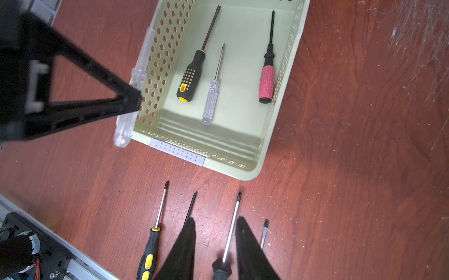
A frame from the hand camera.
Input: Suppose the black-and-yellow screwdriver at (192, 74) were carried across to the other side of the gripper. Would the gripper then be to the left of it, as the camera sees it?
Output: Yes.
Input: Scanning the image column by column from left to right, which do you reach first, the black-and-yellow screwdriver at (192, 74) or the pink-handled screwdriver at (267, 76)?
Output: The black-and-yellow screwdriver.
